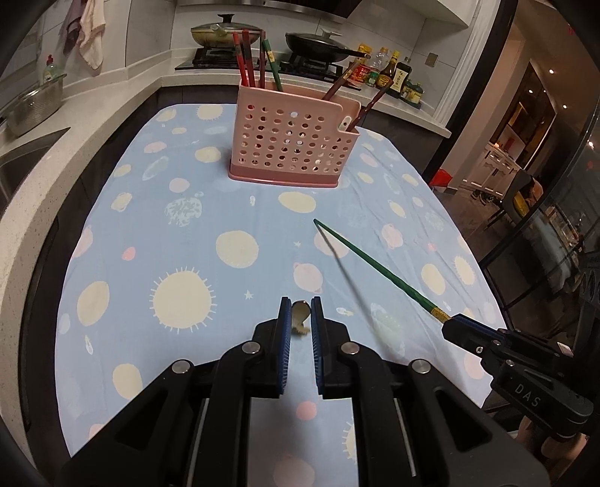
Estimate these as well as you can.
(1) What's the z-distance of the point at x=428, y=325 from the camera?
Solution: 254 mm.
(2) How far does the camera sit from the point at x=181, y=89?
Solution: 571 mm.
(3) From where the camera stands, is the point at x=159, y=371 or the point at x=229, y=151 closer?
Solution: The point at x=159, y=371.
